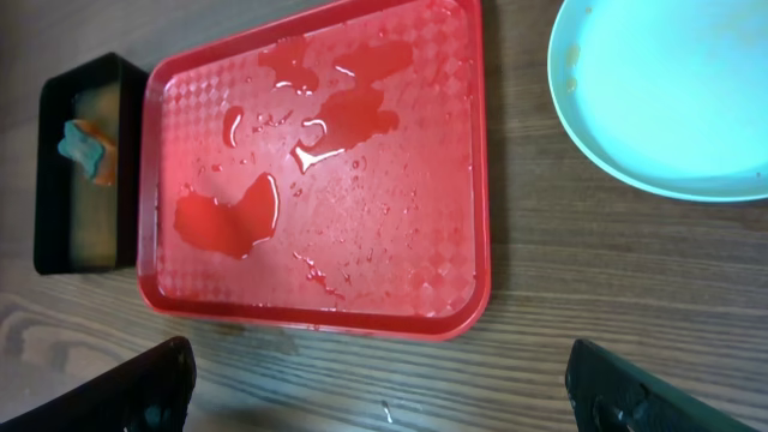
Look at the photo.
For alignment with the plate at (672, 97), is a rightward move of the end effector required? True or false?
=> true
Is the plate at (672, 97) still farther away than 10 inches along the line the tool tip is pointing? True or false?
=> false
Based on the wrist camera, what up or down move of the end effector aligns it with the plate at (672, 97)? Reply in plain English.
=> Looks like 1.4 inches up.
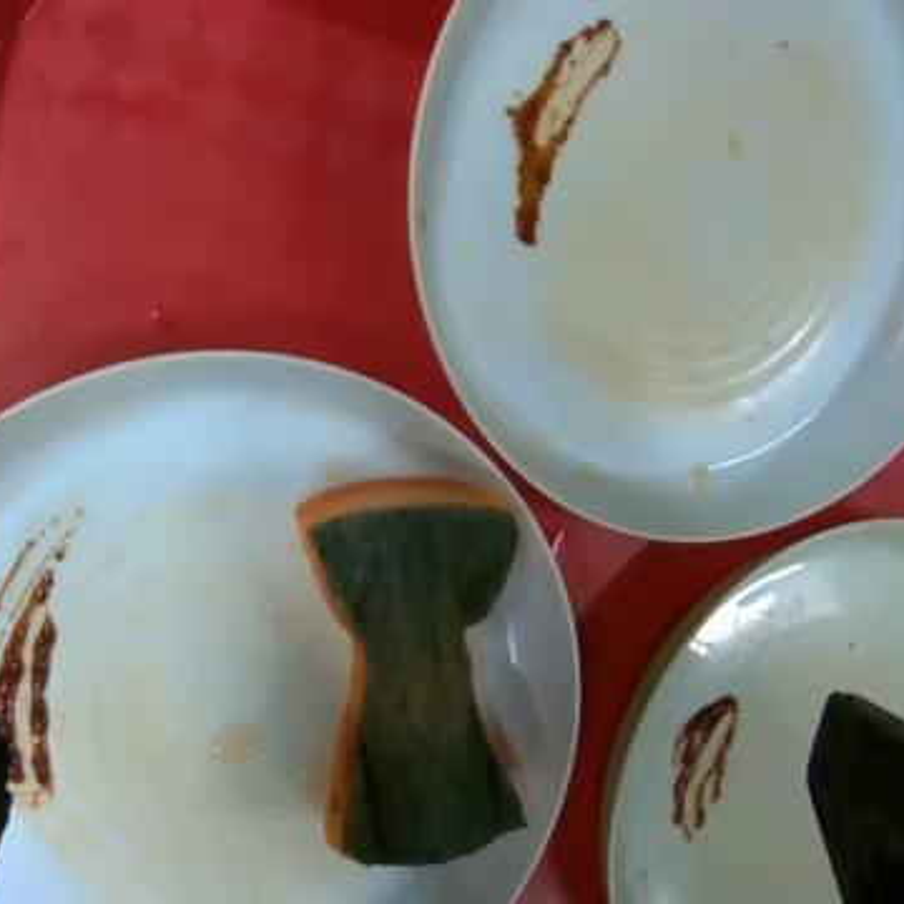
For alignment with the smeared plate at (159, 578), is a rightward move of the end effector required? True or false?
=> false
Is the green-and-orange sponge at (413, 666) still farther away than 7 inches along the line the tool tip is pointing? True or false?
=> false
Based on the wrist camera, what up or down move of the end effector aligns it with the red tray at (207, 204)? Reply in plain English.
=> Looks like 1.5 inches up.
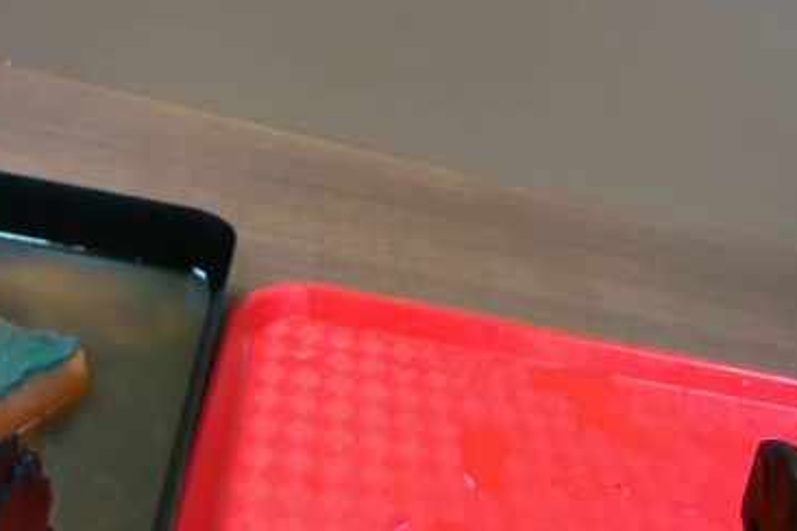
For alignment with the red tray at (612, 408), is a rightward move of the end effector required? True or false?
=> true
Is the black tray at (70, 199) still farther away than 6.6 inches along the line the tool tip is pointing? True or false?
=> true
